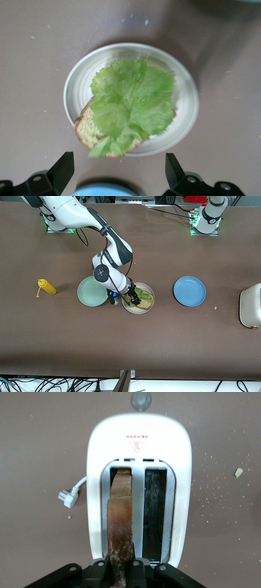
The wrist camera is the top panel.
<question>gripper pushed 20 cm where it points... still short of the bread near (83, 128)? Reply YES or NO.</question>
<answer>NO</answer>
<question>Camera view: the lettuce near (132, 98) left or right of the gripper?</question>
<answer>Right</answer>
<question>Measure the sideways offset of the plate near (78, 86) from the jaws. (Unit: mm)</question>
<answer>Left: 68 mm</answer>
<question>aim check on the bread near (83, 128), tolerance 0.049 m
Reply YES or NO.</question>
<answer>NO</answer>
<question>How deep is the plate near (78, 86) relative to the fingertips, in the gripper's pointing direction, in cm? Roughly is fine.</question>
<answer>About 8 cm</answer>
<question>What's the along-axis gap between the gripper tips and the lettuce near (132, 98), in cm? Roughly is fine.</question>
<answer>About 3 cm</answer>
